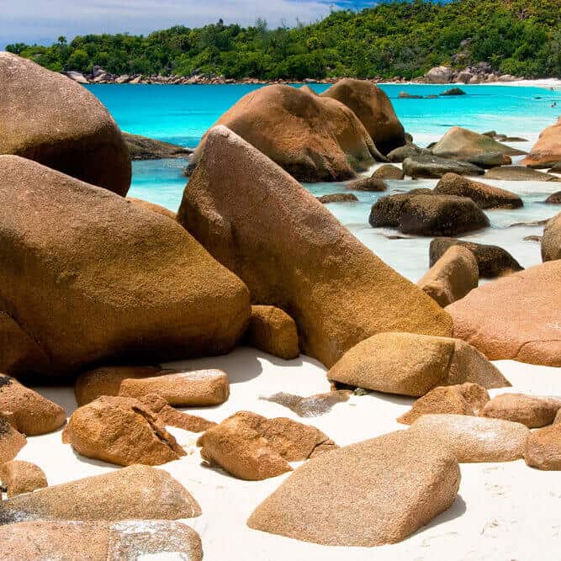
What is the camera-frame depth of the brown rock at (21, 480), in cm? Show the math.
Opposite edges: (3, 483), (44, 473)
True span parallel to the image plane ≈ 15.7 cm
Apparent span = √((44 − 3)² + (483 − 473)²) = 42 px
Focal length ≈ 870 px
Distance from the camera = focal length × true span ÷ apparent span = 870 × 15.7 ÷ 42 = 325.2 cm
